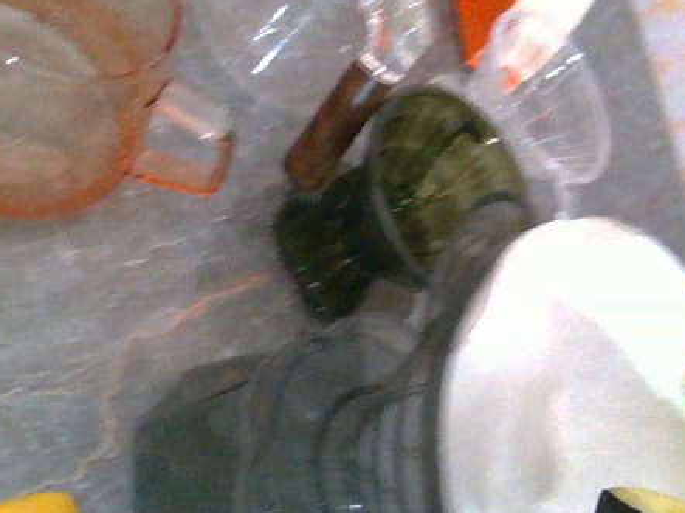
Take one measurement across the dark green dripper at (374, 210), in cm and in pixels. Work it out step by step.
True size ≈ 12.4 cm
Opposite edges: (283, 264), (500, 138)
Size in pixels = √((500 - 283)² + (264 - 138)²) = 251 px
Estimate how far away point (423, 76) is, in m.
0.411
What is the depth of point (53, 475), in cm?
22.2
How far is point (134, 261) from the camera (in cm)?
26.0
